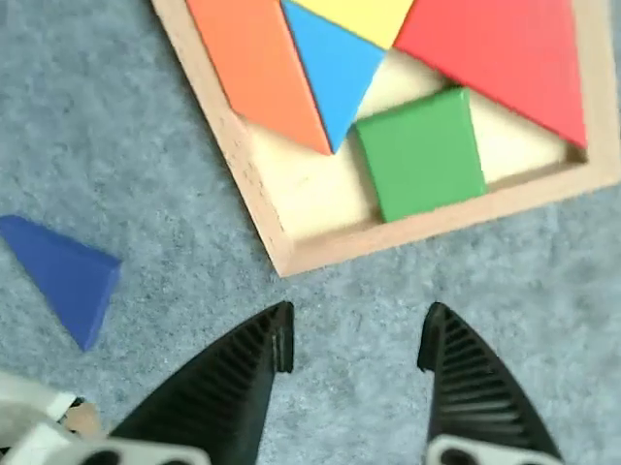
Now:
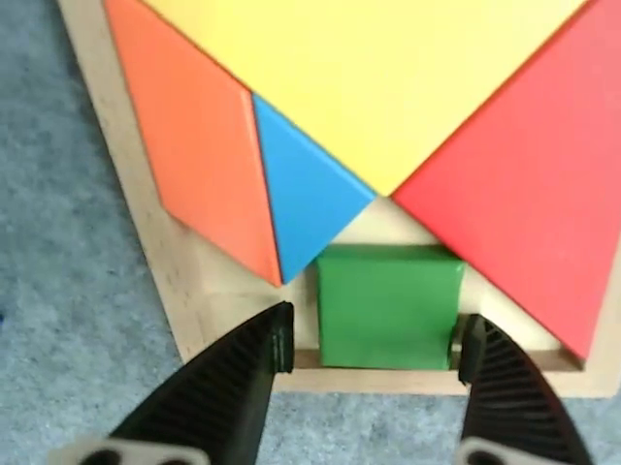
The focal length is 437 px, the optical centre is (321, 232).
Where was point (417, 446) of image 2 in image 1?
[475, 287]
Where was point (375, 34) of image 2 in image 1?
out of view
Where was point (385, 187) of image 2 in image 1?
[387, 40]
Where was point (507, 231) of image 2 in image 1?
[489, 50]
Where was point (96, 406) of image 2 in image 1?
[204, 329]
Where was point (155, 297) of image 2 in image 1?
[236, 207]
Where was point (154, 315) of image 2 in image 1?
[238, 223]
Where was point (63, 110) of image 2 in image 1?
[145, 64]
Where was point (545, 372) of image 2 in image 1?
[557, 172]
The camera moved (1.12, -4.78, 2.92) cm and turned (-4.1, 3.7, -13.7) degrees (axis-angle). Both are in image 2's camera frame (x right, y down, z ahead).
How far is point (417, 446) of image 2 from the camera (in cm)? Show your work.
In image 1: (475, 287)
Lens distortion: small
With the camera's turn undone = (475, 287) rotated by (4.1, -3.7, 13.7) degrees = (430, 286)
Shift in y = 286 − 446 = -160 px
Pixels from centre = 286 − 232 = 54 px
Depth = (focal length × move down − pixels from centre × move ahead) ÷ shift = (437 × (-4.78) − 54 × 2.92) ÷ (-160) = (-2088.86 − 157.68) ÷ (-160) = -2246.54 ÷ (-160) = 14.0 cm
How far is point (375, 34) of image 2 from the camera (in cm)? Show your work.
In image 1: out of view, so can't triangulate
Depth by eye ≈ 7.9 cm
